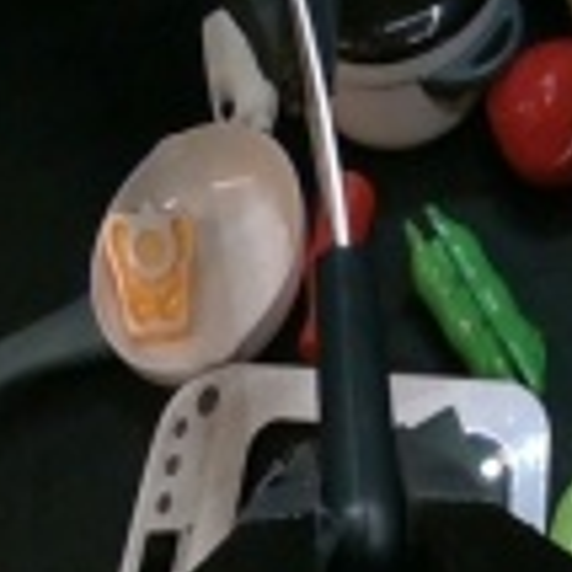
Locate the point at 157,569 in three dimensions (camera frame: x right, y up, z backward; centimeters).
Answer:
(-5.7, -9.4, -36.5)

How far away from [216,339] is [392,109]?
0.423ft

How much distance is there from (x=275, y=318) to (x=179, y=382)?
5.3cm

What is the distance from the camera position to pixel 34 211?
53.2cm

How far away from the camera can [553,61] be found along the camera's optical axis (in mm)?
418

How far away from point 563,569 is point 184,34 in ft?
1.68

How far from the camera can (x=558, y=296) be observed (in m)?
0.41

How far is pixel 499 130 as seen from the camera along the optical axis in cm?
42.7

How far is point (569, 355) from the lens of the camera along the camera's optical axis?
15.38 inches

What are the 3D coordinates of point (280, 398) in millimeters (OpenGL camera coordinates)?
(-2, -39, -382)

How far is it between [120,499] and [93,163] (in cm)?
18.7

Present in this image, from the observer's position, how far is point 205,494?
0.37 meters

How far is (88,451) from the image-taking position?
0.44 m

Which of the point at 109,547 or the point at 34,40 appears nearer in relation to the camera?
the point at 109,547

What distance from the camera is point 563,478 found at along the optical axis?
363mm

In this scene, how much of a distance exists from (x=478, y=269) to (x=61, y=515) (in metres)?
0.23

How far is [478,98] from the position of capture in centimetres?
45.6

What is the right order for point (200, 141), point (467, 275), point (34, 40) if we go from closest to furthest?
1. point (467, 275)
2. point (200, 141)
3. point (34, 40)

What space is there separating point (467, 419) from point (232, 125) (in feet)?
0.64

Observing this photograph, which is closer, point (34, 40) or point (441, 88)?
point (441, 88)

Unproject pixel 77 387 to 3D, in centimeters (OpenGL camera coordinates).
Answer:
(-11.4, -4.2, -45.7)

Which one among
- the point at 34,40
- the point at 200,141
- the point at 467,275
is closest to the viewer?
the point at 467,275
